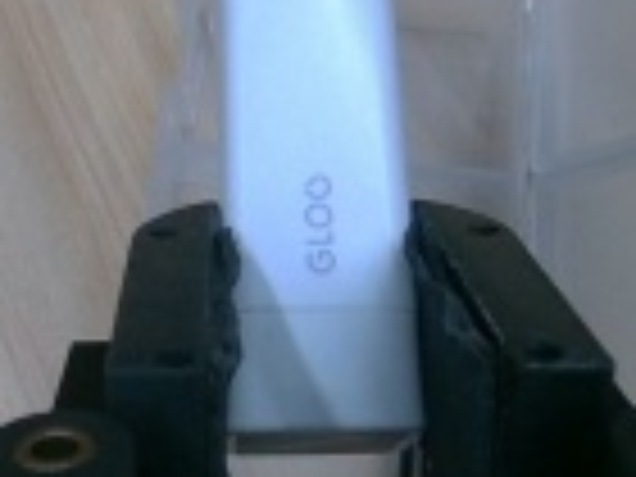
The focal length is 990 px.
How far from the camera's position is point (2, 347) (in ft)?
0.643

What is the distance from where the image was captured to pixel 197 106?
0.697 feet

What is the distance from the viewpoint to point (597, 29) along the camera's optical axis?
8.47 inches

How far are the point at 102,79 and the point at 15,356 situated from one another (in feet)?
0.206

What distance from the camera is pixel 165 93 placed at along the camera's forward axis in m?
0.213

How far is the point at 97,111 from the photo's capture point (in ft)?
0.693

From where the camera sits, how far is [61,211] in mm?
204

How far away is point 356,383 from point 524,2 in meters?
0.162

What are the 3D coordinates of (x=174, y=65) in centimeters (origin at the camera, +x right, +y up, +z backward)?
(-3.2, 3.8, -21.5)

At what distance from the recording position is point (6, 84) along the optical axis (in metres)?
0.212

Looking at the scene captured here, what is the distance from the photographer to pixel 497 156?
0.214 m

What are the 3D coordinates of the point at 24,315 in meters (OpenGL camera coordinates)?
(-0.060, -0.016, -0.198)

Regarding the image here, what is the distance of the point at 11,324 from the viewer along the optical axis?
0.197 meters

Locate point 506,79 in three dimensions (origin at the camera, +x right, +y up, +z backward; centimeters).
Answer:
(4.0, 3.5, -21.9)
